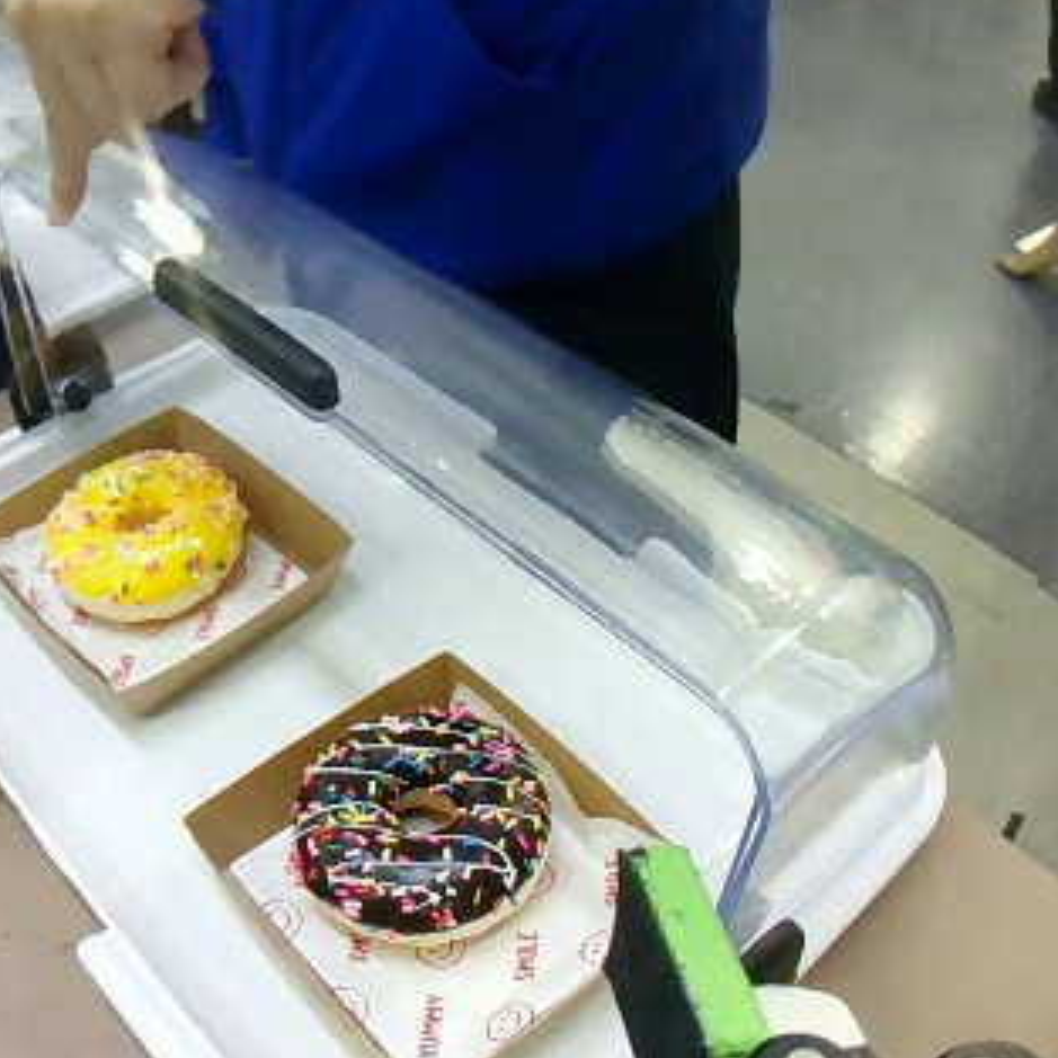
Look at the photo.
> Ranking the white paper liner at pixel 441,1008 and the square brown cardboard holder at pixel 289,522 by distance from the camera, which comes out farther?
square brown cardboard holder
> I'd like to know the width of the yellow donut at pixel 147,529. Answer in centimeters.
9
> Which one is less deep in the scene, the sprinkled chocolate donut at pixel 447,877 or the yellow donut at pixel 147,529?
sprinkled chocolate donut
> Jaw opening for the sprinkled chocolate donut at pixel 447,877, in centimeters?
9
